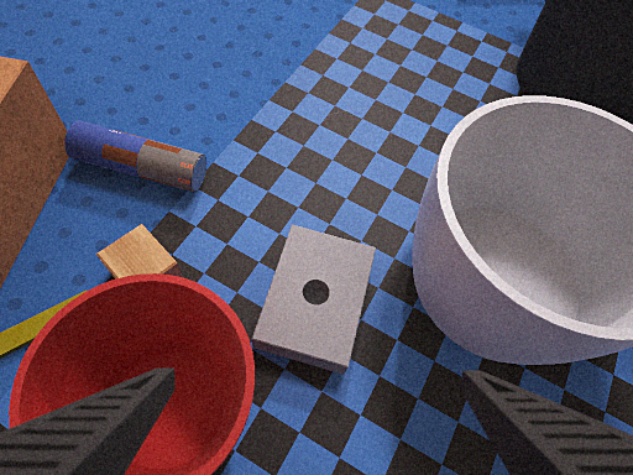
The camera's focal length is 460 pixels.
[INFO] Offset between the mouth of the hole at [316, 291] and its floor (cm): 1.2 cm
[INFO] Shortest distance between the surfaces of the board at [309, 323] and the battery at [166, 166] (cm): 5.7 cm
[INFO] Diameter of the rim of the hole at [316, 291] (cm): 1.3 cm
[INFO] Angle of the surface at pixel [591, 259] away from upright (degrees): 13°
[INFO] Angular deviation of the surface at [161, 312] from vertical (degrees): 12°
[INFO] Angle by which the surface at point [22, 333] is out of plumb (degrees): 90°
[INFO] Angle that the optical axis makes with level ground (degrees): 60°
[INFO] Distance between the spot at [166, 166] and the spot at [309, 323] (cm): 10.9 cm
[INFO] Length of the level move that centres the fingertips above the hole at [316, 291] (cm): 5.6 cm
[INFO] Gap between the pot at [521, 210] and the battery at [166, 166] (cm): 11.4 cm
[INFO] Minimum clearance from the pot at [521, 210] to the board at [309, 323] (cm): 1.8 cm
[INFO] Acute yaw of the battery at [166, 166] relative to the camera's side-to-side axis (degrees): 15°
